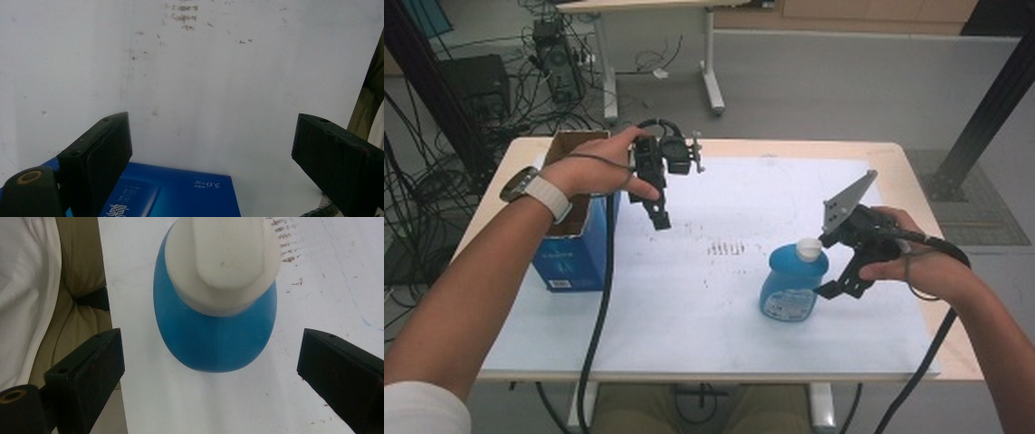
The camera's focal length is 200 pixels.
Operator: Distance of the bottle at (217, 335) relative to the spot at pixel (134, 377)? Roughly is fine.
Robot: 191mm.
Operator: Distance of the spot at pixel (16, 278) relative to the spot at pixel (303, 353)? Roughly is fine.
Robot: 391mm.
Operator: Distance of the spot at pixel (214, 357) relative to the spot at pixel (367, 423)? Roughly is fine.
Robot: 51mm.
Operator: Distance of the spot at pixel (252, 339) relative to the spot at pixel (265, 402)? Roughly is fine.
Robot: 181mm.
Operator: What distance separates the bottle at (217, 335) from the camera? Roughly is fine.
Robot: 70mm.
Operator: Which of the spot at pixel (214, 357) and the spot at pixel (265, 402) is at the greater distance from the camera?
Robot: The spot at pixel (265, 402).
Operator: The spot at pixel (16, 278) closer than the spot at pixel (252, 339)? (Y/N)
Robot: N.
